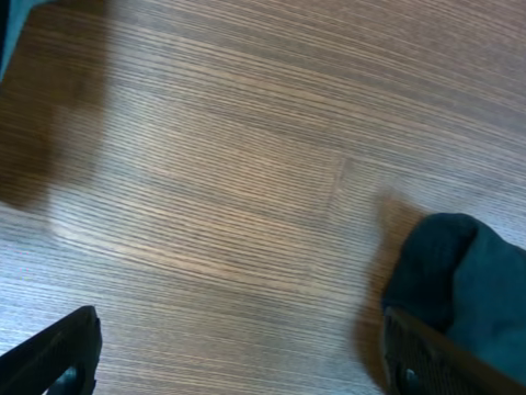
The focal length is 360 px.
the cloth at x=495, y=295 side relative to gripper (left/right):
Right
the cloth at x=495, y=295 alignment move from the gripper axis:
Right 0.17m, down 0.09m
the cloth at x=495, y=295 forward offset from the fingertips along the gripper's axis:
0.11m
